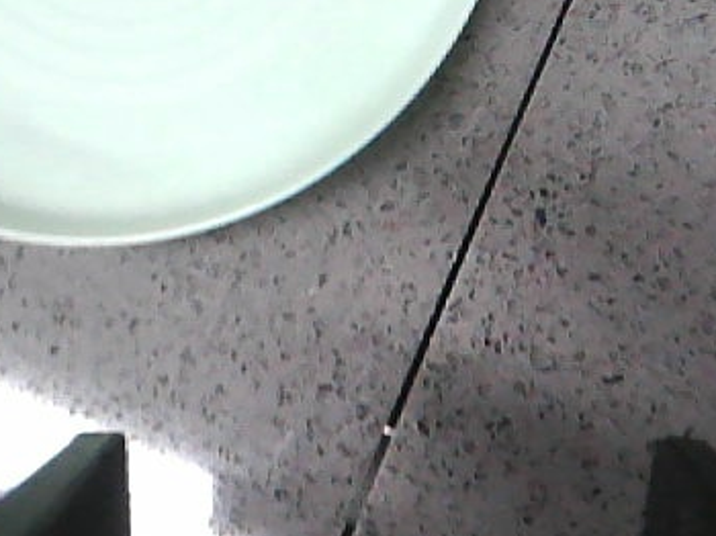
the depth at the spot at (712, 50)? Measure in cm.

24.4 cm.

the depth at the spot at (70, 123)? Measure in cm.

24.5 cm.

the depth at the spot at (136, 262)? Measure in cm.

24.3 cm.

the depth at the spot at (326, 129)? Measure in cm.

23.5 cm.

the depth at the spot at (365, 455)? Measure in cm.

23.3 cm.

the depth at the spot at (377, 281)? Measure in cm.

23.9 cm.

